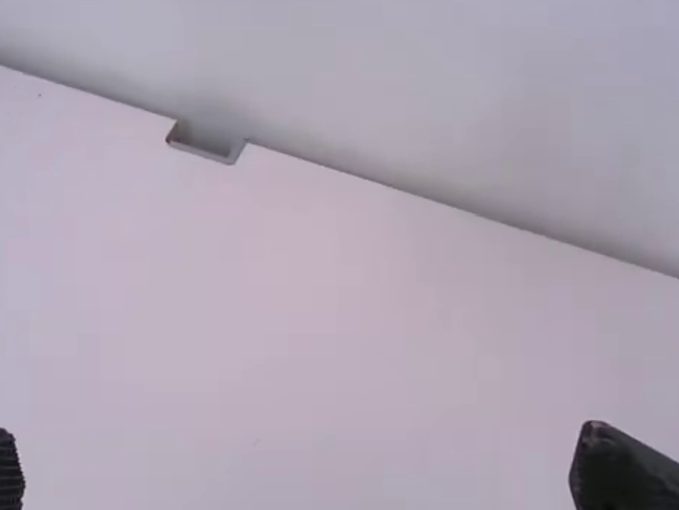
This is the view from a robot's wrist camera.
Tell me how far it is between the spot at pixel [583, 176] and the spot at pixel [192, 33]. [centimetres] Approx. 32.8 cm
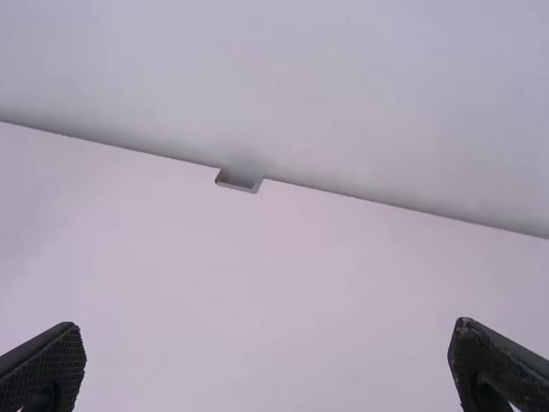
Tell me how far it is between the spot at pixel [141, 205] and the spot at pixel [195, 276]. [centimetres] Approx. 14.1 cm
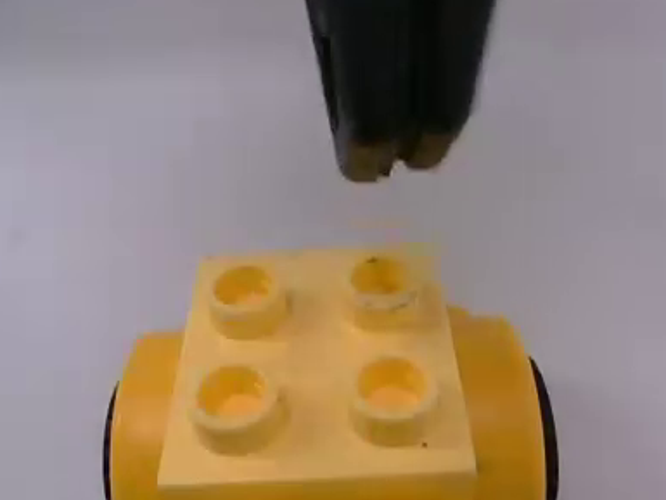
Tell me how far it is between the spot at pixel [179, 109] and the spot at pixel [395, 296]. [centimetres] Approx. 14.5 cm
